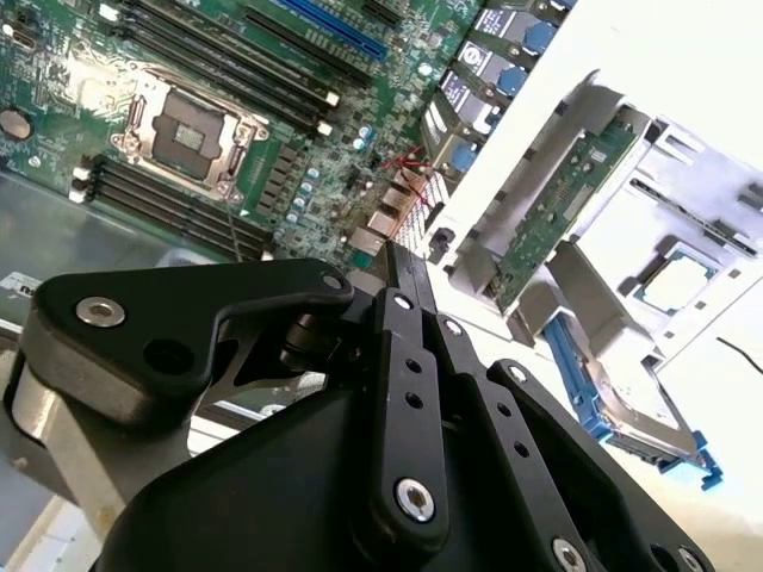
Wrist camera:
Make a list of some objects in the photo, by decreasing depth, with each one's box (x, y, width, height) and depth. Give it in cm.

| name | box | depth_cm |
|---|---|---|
| silver CPU socket | [111, 67, 158, 133] | 34.2 |
| green computer motherboard | [0, 0, 482, 268] | 33.4 |
| green circuit board | [0, 0, 482, 268] | 32.7 |
| green circuit board | [490, 119, 147, 193] | 31.9 |

